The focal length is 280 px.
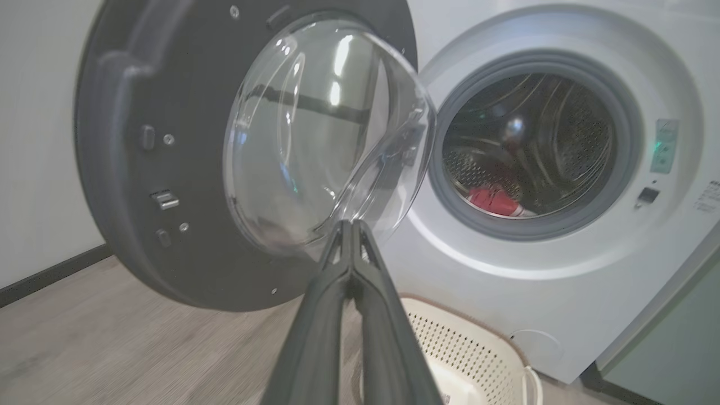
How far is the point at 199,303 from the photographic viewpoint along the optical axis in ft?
0.912

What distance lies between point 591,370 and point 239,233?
82.1cm

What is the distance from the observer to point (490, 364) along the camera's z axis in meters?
0.571

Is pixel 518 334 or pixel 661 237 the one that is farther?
pixel 518 334

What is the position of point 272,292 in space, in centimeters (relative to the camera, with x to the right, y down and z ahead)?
(-11.5, 13.2, 37.2)

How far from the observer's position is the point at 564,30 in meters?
0.396

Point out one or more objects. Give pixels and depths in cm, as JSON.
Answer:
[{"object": "door", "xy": [112, 168], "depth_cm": 17.9}]

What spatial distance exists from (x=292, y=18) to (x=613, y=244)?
60.8 centimetres

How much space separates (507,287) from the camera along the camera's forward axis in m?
0.581

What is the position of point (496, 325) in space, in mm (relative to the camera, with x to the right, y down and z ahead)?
(319, 301, 631)

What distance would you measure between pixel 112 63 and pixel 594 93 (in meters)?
0.574

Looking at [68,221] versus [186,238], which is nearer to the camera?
[186,238]

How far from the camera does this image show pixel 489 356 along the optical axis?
1.882 ft

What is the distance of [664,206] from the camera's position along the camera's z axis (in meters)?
0.415

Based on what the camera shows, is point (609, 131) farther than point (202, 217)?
Yes

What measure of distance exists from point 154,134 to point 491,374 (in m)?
0.705

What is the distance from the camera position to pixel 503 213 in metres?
0.634

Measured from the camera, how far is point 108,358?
576 millimetres
